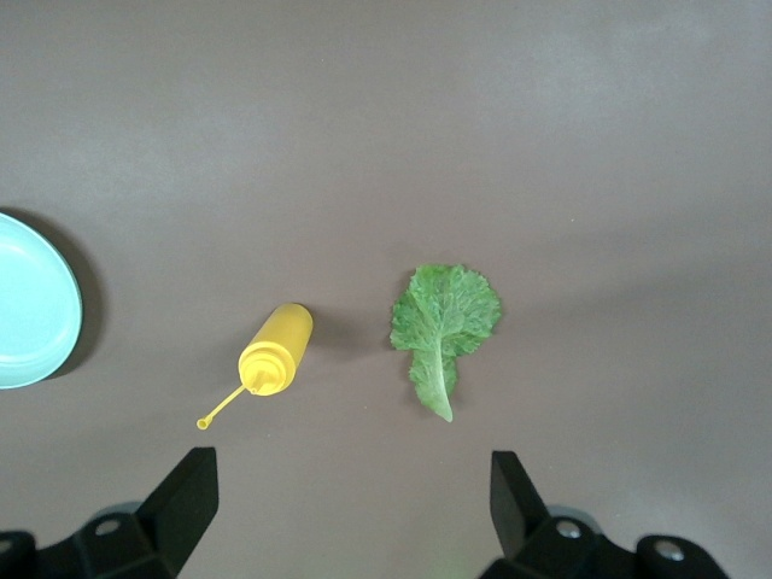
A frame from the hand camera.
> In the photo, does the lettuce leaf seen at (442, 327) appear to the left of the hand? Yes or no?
No.
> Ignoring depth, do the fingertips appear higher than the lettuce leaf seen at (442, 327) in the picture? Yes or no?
No.
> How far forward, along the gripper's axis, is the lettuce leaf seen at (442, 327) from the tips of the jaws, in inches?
13.5 in.
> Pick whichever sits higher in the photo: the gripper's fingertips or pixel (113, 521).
The gripper's fingertips.
